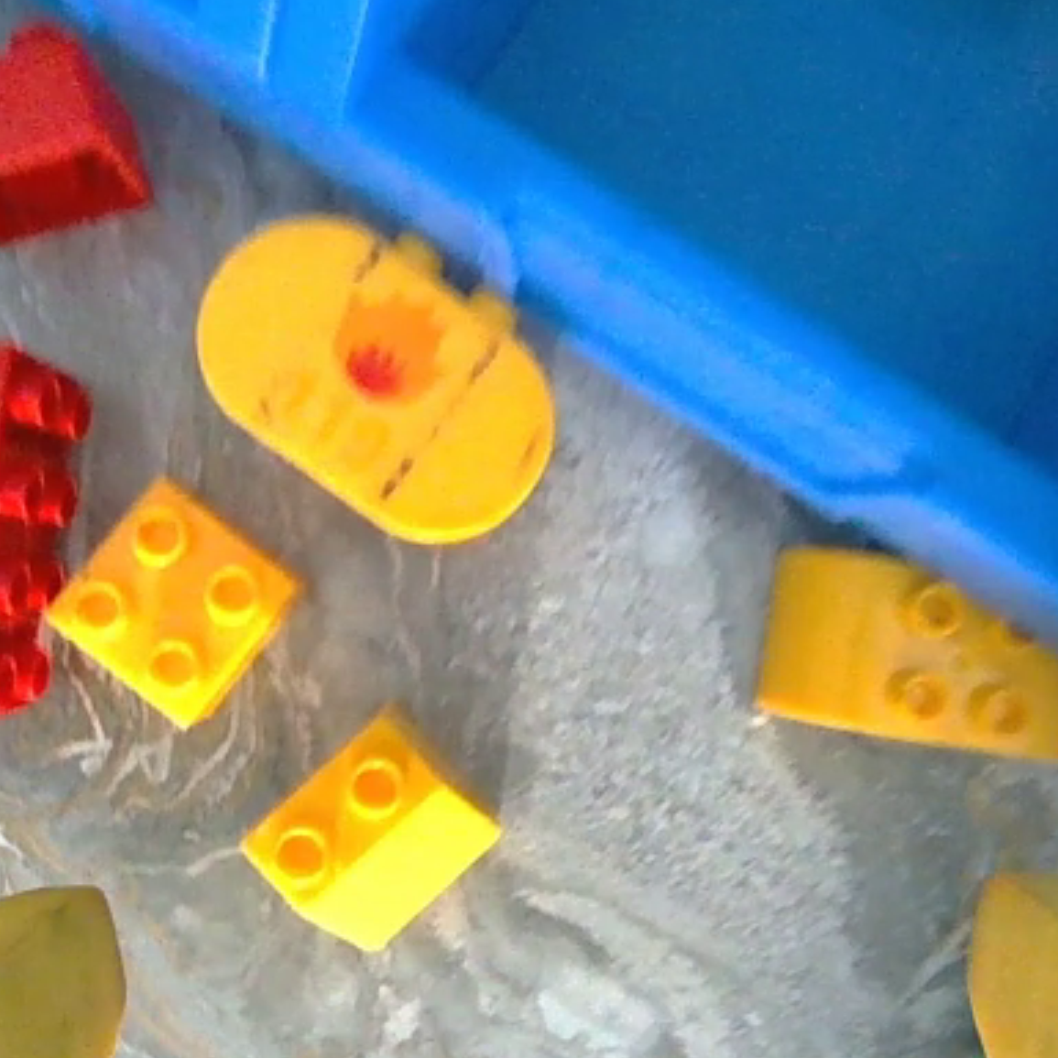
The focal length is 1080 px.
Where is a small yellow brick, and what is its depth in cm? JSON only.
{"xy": [878, 649], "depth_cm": 19.5}
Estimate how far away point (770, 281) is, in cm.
21.2
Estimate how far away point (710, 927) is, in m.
0.21
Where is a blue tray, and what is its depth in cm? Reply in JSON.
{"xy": [1001, 226], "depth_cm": 21.6}
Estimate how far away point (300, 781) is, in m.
0.20
